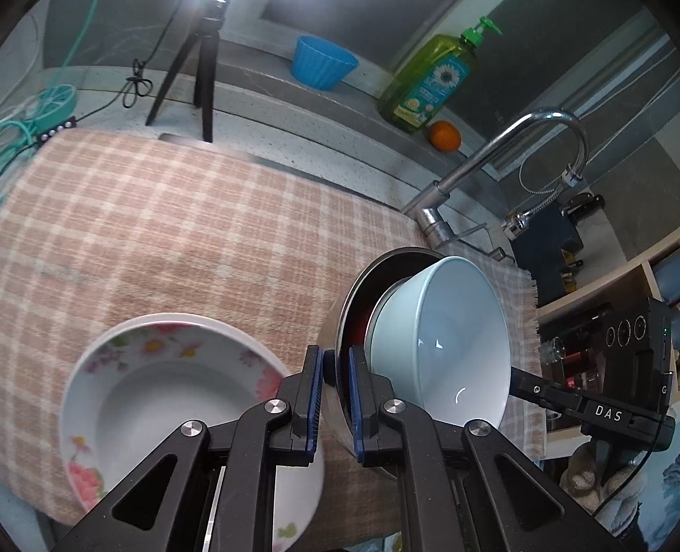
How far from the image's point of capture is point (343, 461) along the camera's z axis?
21.0 centimetres

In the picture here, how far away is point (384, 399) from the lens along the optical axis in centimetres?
8.2

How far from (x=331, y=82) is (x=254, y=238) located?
305 millimetres

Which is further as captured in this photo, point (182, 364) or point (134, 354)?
point (182, 364)

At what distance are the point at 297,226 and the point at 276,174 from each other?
85 millimetres

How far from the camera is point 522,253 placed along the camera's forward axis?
572 mm

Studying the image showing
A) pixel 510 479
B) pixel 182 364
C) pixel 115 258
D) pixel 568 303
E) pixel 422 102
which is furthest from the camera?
pixel 568 303

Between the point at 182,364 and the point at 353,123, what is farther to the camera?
the point at 353,123

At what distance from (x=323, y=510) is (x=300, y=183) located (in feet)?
1.199

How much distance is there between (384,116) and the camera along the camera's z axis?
0.429m

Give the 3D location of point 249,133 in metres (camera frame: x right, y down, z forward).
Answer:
(-0.141, -0.224, 0.372)

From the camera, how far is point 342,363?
11.4 cm

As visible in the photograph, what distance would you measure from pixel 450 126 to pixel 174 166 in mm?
493

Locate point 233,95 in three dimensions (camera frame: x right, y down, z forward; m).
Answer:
(-0.168, -0.288, 0.343)

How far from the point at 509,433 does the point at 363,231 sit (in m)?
0.415

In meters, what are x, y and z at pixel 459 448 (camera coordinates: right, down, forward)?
(0.033, 0.048, 0.060)

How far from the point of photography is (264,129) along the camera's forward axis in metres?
0.392

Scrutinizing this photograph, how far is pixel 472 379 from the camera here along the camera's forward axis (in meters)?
0.145

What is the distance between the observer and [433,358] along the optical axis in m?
0.135

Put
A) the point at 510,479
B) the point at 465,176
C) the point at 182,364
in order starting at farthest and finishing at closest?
1. the point at 465,176
2. the point at 182,364
3. the point at 510,479

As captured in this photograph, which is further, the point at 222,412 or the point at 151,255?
the point at 151,255

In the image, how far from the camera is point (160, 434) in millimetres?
140

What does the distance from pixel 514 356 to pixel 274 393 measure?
0.456 meters
